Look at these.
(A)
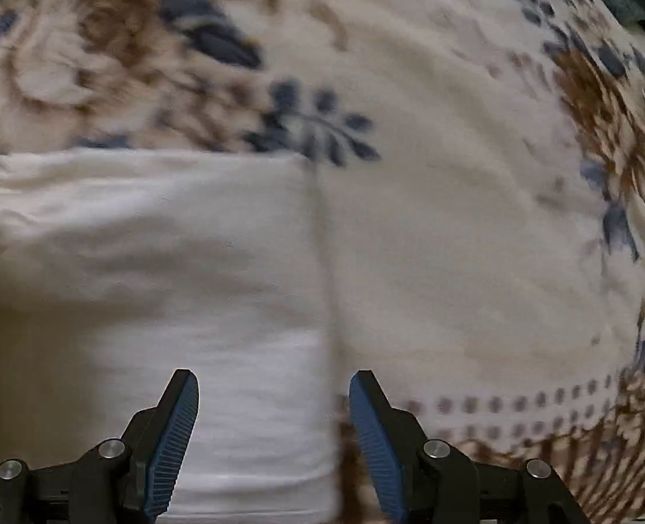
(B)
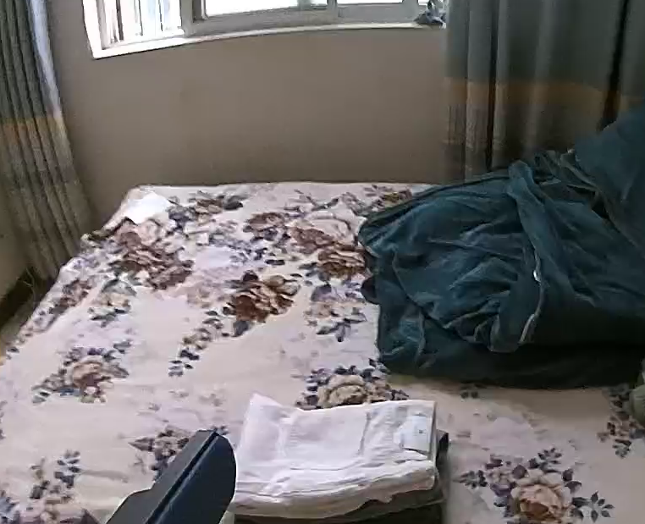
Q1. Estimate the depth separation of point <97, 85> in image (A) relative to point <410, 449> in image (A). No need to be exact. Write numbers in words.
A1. ten centimetres

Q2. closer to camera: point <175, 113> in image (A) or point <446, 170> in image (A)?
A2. point <175, 113> in image (A)

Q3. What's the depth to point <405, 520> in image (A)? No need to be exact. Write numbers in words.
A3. six centimetres

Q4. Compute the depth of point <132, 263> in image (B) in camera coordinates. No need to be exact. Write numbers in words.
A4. one hundred forty-one centimetres

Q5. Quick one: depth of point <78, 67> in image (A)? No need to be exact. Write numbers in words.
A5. seventeen centimetres

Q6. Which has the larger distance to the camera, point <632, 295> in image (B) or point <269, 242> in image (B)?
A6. point <269, 242> in image (B)

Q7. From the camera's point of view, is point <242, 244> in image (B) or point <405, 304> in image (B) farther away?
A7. point <242, 244> in image (B)

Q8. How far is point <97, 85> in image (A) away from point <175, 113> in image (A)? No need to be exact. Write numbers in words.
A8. six centimetres

